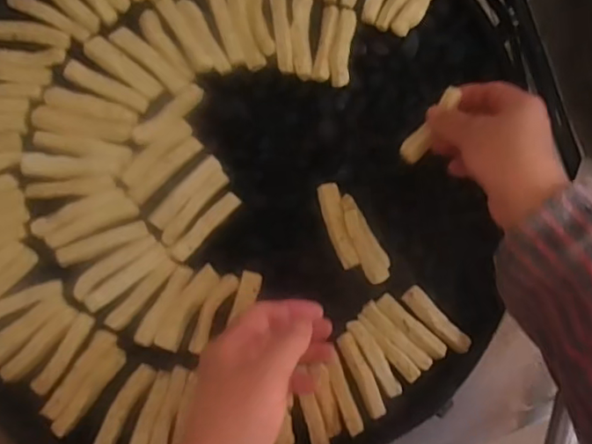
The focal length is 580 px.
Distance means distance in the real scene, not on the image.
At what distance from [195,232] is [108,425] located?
0.560 ft

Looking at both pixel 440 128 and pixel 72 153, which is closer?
pixel 440 128

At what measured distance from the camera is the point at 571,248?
13.02 inches

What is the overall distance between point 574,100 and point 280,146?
12.40 inches

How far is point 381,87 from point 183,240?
0.750 ft

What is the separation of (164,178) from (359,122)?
0.182m

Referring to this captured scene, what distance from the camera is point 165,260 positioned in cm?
50.2

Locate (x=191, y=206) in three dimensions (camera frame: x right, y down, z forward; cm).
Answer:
(-9.0, -1.4, 51.0)

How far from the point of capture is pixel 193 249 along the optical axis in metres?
0.503

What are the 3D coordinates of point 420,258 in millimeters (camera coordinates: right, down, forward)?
(113, 33, 511)

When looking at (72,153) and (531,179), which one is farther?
(72,153)

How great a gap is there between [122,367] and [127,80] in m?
0.249

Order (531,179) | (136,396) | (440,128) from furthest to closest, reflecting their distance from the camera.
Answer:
(136,396) → (440,128) → (531,179)

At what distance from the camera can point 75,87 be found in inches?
20.74

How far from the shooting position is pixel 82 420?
0.483m

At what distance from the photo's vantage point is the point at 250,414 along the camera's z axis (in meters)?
0.324

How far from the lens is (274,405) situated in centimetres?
33.4

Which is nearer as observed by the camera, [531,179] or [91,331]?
[531,179]

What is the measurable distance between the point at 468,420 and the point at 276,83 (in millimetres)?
368

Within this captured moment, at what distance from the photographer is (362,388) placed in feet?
1.612

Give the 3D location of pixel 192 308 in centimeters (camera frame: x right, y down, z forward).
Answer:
(-8.7, 7.3, 49.8)

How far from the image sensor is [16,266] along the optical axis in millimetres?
507

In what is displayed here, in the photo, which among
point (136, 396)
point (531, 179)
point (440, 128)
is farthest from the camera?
point (136, 396)
